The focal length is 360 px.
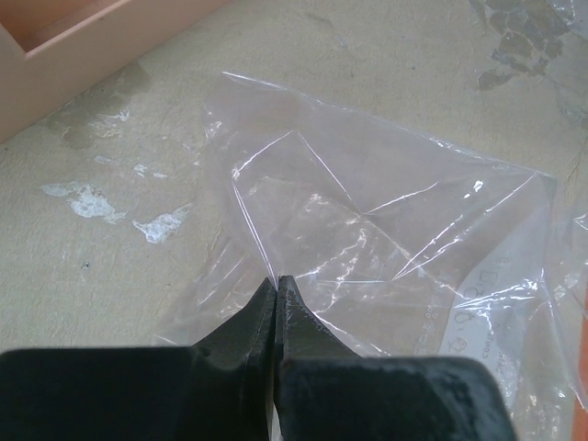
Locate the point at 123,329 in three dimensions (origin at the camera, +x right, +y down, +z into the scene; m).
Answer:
(-0.089, 0.054, 0.180)

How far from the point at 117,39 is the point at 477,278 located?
0.818 ft

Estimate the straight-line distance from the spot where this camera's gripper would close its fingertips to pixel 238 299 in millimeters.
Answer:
56

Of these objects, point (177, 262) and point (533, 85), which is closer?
point (177, 262)

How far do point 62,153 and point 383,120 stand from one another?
18.6 centimetres

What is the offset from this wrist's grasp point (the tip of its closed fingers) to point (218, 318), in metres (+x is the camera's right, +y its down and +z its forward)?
(-0.035, 0.026, 0.044)

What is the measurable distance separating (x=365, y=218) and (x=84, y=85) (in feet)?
0.557

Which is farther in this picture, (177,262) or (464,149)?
(464,149)

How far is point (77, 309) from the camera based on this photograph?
6.95 inches

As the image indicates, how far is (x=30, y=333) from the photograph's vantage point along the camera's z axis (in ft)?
0.559

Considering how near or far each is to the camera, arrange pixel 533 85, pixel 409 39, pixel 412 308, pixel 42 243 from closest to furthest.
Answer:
pixel 42 243 → pixel 412 308 → pixel 409 39 → pixel 533 85

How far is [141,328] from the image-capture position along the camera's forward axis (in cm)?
18.2

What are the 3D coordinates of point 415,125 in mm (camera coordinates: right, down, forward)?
(78, -65, 236)

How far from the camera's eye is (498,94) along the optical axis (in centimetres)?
25.7

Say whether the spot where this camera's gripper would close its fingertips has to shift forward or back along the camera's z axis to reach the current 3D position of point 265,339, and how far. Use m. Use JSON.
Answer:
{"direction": "back", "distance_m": 0.065}

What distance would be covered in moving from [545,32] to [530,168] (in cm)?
11.3

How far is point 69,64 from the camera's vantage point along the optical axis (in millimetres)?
164

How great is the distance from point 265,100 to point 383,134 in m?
0.078

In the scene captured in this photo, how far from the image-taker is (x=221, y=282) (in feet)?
0.639

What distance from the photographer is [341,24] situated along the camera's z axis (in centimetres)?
23.2

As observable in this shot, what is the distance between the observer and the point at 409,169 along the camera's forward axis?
9.10 inches

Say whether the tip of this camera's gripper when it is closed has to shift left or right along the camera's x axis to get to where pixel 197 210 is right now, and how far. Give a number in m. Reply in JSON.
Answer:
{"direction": "left", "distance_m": 0.047}

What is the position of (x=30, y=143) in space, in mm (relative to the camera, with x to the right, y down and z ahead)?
(-136, -41, 180)

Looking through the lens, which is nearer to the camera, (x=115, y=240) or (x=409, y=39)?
(x=115, y=240)

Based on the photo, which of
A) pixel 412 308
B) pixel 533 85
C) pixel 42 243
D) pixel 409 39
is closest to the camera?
pixel 42 243

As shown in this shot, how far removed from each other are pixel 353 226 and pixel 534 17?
0.228m

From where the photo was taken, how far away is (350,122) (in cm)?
22.5
